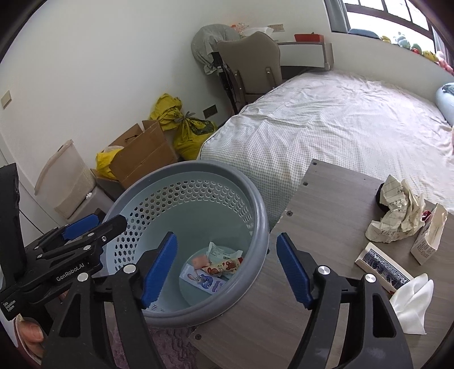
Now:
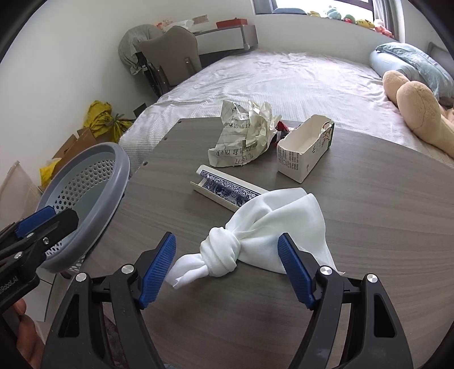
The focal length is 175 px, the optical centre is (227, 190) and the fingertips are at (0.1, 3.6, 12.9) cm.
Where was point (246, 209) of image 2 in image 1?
[402, 293]
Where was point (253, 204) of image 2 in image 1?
[407, 290]
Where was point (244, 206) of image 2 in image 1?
[400, 290]
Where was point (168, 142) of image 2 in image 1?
[309, 189]
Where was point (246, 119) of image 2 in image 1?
[406, 204]
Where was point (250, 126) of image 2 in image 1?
[407, 211]
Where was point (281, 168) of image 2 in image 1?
[414, 251]
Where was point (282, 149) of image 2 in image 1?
[426, 243]
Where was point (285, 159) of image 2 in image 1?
[423, 249]
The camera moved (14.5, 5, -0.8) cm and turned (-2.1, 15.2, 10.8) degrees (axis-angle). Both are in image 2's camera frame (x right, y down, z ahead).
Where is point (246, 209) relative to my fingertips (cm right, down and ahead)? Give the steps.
Match in image 1: (402, 293)
Lens distortion: too large to triangulate
Estimated depth: about 13.0 cm
Right of the camera = (x - centre x) * depth / focal length = (246 - 227) * 13.0 / 175 = 1.4 cm
Down from the camera = (y - centre y) * depth / focal length = (209 - 190) * 13.0 / 175 = 1.4 cm
From the fingertips = (right, down, depth) - fingertips = (1.4, 1.4, 13.0) - (0.1, 3.6, 12.9) = (1.3, -2.2, 0.1) cm
Between the fingers? no
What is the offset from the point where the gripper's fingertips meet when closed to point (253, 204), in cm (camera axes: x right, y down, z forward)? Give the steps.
Match in image 1: (407, 290)
Lens distortion: too large to triangulate
Estimated depth: about 12.9 cm
Right of the camera = (x - centre x) * depth / focal length = (253 - 227) * 12.9 / 175 = 1.9 cm
Down from the camera = (y - centre y) * depth / focal length = (204 - 190) * 12.9 / 175 = 1.0 cm
From the fingertips = (right, down, depth) - fingertips = (1.9, 1.0, 12.9) - (0.1, 3.6, 12.9) = (1.8, -2.6, 0.0) cm
Between the fingers? no
